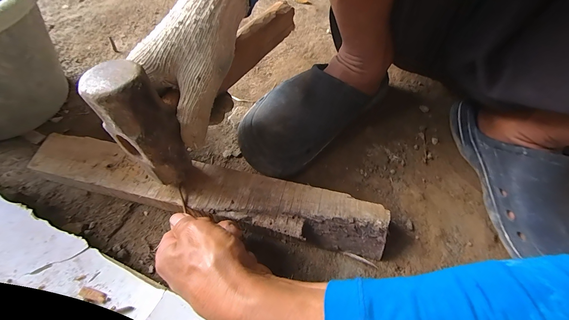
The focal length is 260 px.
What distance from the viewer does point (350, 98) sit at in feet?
1.119

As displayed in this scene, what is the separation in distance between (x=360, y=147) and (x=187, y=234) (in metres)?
0.257

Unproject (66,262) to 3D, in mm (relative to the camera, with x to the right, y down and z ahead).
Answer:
(-206, 97, 246)

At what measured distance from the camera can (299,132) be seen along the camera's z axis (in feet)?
1.055

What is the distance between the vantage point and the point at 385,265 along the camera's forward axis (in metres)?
0.274

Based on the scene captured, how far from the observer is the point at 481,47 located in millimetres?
257

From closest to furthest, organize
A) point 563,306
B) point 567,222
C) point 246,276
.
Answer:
point 563,306, point 246,276, point 567,222

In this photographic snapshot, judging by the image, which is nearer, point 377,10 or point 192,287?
point 192,287

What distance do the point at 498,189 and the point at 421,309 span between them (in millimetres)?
257

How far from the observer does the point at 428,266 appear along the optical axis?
0.910 feet

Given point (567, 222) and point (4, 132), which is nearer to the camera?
point (567, 222)

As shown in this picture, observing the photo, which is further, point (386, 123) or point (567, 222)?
point (386, 123)

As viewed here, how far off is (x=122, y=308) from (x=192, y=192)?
0.384 feet

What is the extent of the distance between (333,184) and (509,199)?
20.1cm

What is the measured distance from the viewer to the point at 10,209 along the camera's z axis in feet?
0.857

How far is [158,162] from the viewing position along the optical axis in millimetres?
231

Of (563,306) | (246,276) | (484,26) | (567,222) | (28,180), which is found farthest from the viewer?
(28,180)

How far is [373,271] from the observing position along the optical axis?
269mm

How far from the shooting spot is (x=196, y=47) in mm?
222

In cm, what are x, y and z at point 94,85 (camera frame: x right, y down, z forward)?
(-12.9, -5.1, 17.7)

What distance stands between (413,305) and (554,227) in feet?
0.852

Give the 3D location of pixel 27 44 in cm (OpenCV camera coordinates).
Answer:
(-28.4, -12.8, 28.9)

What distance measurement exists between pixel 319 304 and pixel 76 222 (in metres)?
0.288
